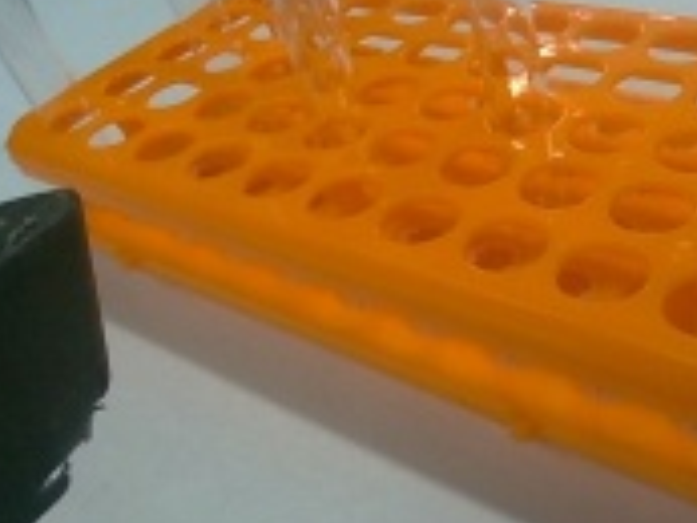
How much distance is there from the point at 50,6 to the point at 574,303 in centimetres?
43.6

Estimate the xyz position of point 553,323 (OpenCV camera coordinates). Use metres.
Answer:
(0.039, 0.012, 0.161)

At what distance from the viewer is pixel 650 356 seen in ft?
0.489

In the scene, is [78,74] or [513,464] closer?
[513,464]

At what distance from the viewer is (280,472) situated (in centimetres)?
21.3

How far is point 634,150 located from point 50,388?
14.9 centimetres

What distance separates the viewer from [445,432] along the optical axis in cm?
20.8

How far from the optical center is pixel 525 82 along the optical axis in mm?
216

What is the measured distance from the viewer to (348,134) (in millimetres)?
238

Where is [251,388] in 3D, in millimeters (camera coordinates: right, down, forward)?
(-24, 33, 237)

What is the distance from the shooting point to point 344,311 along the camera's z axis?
21.0 cm

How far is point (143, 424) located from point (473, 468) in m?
0.090

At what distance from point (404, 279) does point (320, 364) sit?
6.2 centimetres

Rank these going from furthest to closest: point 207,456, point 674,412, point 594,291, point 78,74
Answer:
1. point 78,74
2. point 207,456
3. point 594,291
4. point 674,412

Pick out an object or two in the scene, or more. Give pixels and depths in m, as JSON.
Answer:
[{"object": "orange rack", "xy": [521, 227], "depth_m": 0.184}]

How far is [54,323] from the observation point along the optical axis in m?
0.085

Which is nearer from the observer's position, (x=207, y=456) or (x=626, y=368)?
(x=626, y=368)

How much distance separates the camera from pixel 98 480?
226mm
